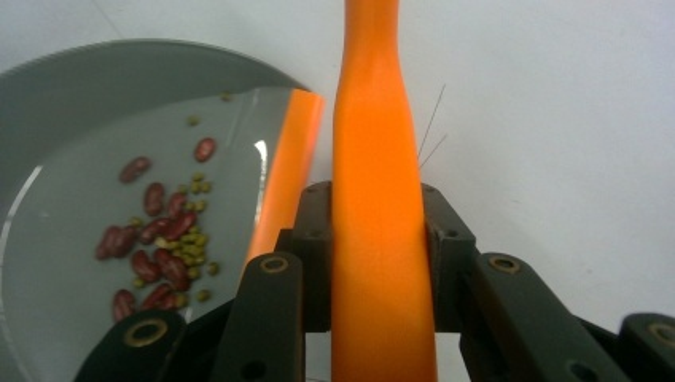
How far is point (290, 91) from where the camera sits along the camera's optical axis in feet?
0.58

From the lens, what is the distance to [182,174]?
16.7 centimetres

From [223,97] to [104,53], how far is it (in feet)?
0.18

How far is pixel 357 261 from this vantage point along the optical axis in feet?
0.26

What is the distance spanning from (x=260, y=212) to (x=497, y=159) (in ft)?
0.37

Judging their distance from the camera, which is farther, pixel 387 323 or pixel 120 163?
pixel 120 163

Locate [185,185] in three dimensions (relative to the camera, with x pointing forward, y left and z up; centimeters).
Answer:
(16.4, 7.2, 0.2)

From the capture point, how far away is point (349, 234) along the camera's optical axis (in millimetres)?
82

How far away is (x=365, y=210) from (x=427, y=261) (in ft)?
0.06

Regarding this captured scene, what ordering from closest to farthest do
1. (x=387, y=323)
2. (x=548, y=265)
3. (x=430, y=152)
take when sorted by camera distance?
(x=387, y=323), (x=548, y=265), (x=430, y=152)

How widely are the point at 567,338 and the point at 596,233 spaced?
122mm

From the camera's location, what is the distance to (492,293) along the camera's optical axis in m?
0.06

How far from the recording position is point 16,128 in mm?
155

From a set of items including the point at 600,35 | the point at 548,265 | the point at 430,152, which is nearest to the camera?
the point at 548,265

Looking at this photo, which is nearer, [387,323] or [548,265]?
[387,323]

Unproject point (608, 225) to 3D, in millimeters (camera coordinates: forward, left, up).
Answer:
(147, -117, -15)

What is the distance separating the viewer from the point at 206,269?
0.489 feet

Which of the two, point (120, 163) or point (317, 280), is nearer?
point (317, 280)

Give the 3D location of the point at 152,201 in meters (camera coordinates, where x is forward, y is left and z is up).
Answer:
(0.155, 0.083, -0.005)

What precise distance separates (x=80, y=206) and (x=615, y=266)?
0.24 metres

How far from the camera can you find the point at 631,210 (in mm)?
149

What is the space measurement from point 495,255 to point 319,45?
0.531ft

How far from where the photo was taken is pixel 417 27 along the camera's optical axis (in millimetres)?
196
